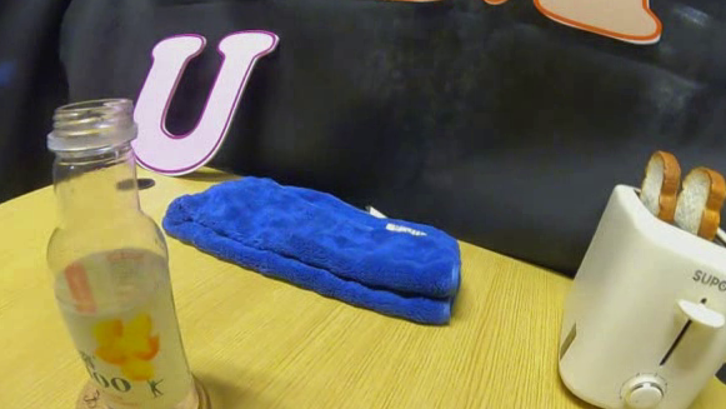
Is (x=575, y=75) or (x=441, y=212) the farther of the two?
(x=441, y=212)

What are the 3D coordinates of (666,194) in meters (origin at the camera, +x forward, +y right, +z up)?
(0.250, 0.236, 0.021)

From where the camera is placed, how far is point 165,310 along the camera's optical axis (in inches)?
6.34

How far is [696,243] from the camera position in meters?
0.189

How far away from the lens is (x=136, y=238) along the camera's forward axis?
0.145 meters

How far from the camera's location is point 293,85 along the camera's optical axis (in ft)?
1.897

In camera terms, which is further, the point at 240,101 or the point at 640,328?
the point at 240,101

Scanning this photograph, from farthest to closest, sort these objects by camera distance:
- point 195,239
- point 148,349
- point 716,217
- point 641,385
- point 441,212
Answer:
point 441,212, point 195,239, point 716,217, point 641,385, point 148,349

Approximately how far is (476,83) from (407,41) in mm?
110

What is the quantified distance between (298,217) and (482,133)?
0.823 ft

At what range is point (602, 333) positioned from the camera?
22.3cm

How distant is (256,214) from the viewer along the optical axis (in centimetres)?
42.7

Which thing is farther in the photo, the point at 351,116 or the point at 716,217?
the point at 351,116

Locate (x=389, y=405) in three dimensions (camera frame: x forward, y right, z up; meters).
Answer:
(0.228, 0.014, -0.147)

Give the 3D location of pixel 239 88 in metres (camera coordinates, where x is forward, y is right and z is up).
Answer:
(0.568, -0.190, 0.205)

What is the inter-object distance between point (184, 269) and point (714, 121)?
60.6 cm

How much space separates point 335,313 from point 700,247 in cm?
28.7

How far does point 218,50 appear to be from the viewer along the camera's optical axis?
1.969 feet

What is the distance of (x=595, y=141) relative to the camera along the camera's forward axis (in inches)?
16.18

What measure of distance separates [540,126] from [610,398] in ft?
1.149

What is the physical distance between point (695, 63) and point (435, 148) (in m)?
0.360

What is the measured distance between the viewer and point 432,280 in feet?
1.089

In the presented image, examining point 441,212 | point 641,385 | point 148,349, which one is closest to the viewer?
point 148,349
